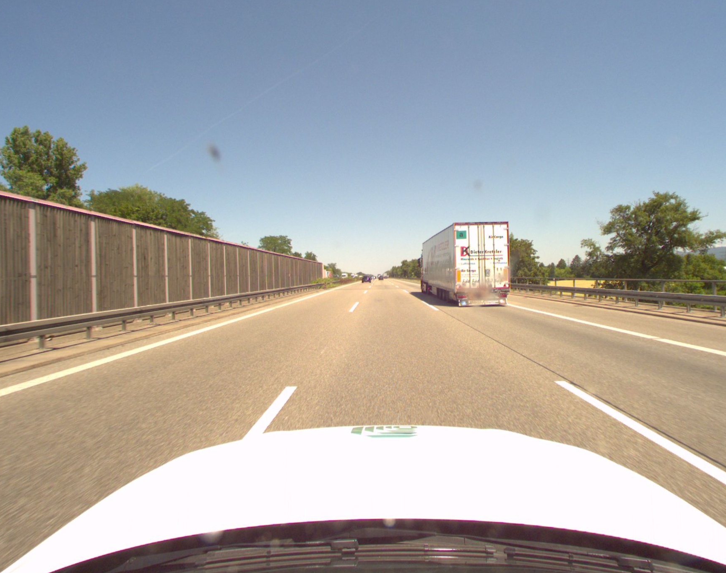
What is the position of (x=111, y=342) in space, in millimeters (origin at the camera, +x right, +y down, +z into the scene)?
(-5727, 1248, 9611)

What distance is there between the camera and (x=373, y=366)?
6.89 m

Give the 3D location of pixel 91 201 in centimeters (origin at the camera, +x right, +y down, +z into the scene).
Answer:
(-3512, -1092, 5398)

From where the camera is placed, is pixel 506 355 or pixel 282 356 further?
pixel 282 356

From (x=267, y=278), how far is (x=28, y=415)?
2532cm

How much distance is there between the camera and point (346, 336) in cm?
1039

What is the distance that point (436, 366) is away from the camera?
6736mm

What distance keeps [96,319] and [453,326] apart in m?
9.10

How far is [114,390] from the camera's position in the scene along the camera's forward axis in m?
5.81

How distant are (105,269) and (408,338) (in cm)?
931

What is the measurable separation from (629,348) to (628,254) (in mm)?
55661

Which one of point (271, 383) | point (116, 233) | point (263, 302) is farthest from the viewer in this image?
point (263, 302)

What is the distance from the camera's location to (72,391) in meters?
5.82

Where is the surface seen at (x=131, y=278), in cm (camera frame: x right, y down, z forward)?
(-761, -27, 1378)

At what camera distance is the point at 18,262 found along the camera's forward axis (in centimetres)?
947

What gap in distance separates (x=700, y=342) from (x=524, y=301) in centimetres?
1274

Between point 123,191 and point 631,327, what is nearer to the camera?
point 631,327

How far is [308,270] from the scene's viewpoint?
4767 centimetres

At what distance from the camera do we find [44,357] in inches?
312

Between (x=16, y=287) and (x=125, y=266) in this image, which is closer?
(x=16, y=287)

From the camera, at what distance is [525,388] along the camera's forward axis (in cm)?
537

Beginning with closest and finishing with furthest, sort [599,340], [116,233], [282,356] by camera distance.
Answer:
[282,356], [599,340], [116,233]

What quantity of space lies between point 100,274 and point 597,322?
14.8m
